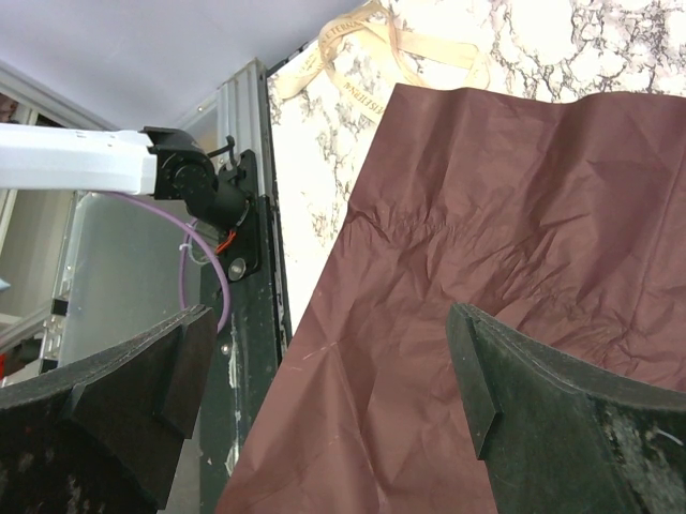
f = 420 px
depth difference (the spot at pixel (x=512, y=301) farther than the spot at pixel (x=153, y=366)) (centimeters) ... 23.4
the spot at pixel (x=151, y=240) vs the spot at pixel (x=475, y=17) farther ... spot at pixel (x=151, y=240)
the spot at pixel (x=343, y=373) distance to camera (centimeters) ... 40.4
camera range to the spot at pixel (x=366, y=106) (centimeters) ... 51.2
